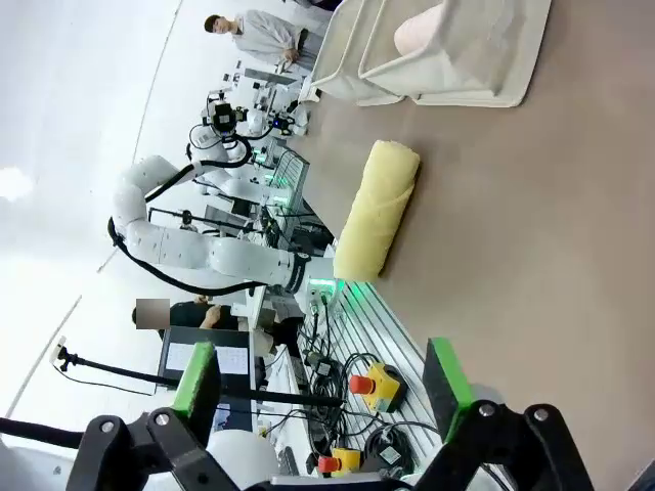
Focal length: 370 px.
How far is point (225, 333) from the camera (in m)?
1.447
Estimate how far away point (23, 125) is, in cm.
357.6
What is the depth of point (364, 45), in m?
0.584
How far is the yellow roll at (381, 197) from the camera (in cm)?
56.1
